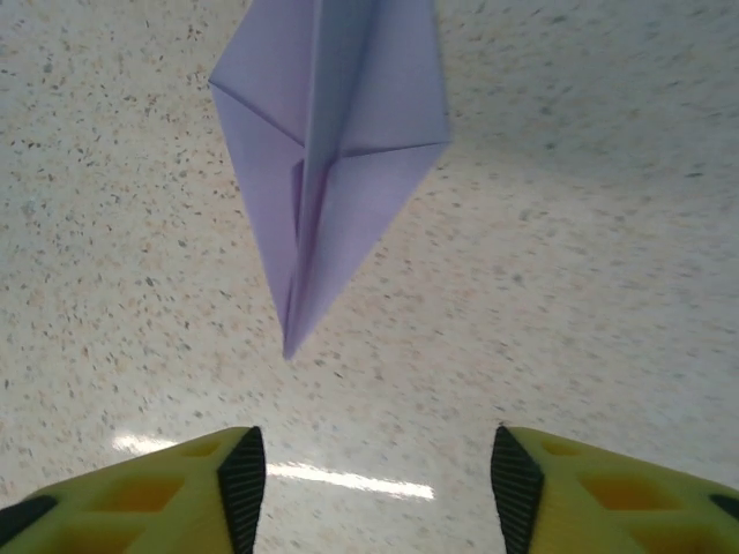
Tool tip moves 22 cm along its heading. Still short of the paper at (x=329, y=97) afterwards? (Y/N)

N

For alignment with the paper, what lateral step should the arm take?

2.3 cm to the left

Am I supposed to move up or down in my camera frame to point at the paper?

up

